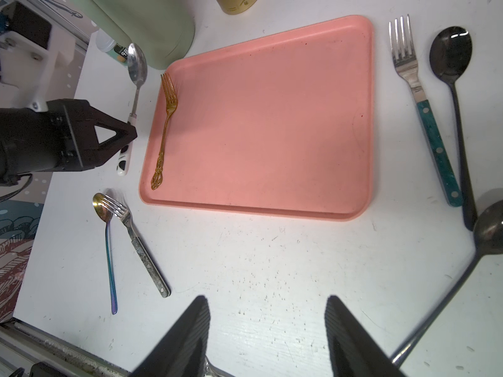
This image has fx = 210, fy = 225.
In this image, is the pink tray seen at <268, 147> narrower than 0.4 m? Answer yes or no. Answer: yes
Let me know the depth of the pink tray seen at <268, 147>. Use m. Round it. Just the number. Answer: 0.31
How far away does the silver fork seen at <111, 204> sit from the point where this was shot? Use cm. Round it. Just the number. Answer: 40
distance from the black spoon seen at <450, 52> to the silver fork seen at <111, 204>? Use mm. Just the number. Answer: 553
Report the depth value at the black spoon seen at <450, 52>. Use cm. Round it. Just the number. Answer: 24
